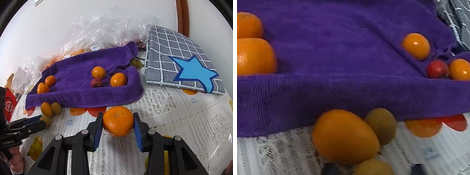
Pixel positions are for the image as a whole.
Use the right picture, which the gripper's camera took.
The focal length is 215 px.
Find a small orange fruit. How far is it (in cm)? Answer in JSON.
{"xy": [416, 45], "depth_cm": 23.0}
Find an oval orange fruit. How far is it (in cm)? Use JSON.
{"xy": [345, 136], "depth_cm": 11.9}
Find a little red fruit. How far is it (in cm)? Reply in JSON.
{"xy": [437, 68], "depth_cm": 21.4}
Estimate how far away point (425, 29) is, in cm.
30.9
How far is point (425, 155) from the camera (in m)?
0.168
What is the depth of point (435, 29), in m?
0.300
